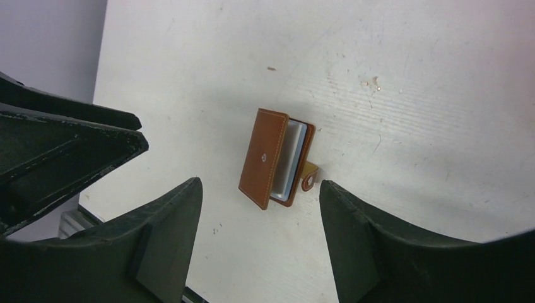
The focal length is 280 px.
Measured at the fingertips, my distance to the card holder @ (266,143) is 156 mm.
